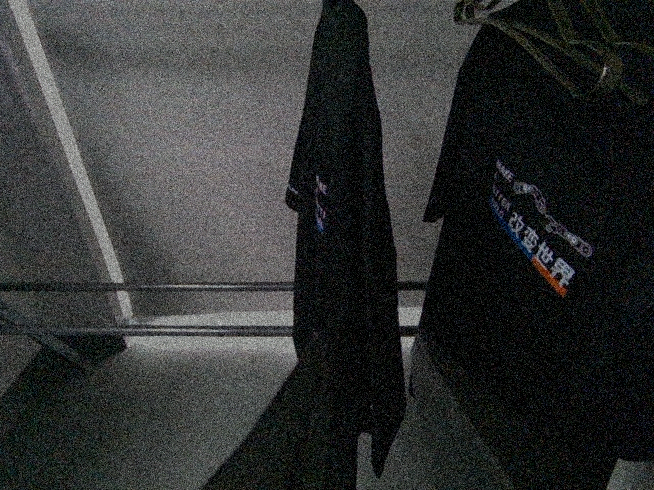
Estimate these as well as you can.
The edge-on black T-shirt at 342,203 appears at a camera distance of 332 millimeters.
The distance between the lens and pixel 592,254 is 432 millimeters.
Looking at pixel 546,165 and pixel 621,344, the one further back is pixel 546,165.
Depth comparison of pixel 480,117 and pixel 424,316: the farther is pixel 424,316.
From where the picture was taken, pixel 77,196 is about 1367 millimeters away.
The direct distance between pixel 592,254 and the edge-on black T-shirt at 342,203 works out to 294 millimeters.
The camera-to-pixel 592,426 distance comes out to 435 millimeters.
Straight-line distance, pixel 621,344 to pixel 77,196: 1521 millimeters.
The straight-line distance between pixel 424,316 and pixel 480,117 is 401 millimeters.
